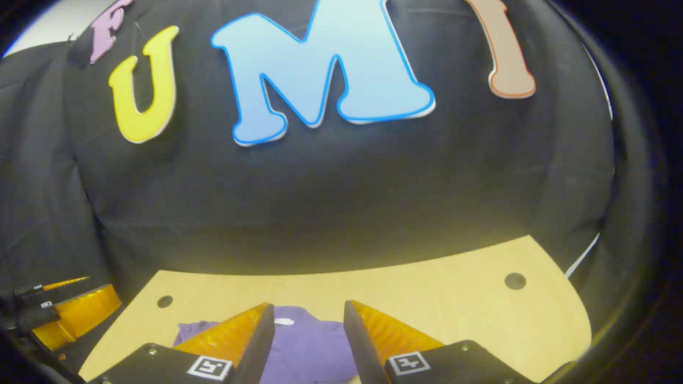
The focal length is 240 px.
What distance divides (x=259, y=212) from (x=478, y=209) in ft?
1.51

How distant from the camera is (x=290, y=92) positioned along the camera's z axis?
354 mm

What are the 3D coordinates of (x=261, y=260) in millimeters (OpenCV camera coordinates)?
(-184, 183, 501)

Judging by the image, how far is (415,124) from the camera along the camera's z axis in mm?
369

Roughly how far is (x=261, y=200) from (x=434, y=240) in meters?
0.38

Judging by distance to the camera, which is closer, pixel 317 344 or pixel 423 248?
pixel 317 344

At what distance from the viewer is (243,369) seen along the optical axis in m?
0.06

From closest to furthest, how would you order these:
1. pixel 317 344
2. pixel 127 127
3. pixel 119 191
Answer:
pixel 317 344 < pixel 127 127 < pixel 119 191

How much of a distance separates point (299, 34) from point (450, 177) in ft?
1.31

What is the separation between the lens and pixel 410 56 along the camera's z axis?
0.32m

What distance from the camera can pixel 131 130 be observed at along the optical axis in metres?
0.36

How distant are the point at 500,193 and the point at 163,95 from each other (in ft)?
2.44

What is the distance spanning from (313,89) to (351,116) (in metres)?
0.08

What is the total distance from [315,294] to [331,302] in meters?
0.04

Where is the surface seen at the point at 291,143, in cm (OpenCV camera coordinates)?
(-8.5, -9.5, 39.0)

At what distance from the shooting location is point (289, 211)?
1.459 ft

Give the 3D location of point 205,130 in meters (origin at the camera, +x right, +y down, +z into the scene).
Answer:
(-0.261, -0.143, 0.389)

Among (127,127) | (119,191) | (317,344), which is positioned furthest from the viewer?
(119,191)

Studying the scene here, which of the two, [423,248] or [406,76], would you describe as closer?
[406,76]

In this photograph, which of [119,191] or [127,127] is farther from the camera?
[119,191]

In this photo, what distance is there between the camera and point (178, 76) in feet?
1.14

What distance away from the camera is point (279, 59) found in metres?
0.33

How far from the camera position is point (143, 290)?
17.66 inches
